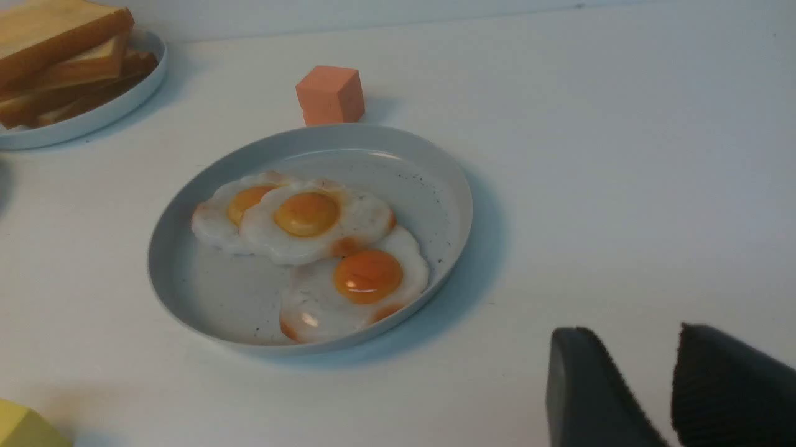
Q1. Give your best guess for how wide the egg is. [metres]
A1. 0.089 meters

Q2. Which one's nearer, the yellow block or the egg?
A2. the yellow block

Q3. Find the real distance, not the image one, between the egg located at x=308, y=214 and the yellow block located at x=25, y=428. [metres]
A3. 0.171 meters

